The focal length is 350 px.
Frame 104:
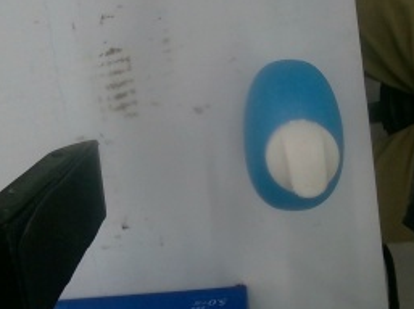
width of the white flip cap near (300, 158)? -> 3.2 cm, roughly.
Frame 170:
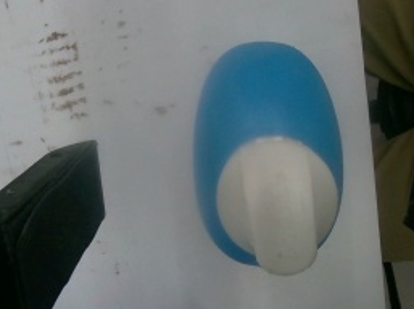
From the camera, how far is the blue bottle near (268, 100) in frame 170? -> The blue bottle near (268, 100) in frame 170 sits about 11.1 cm away.
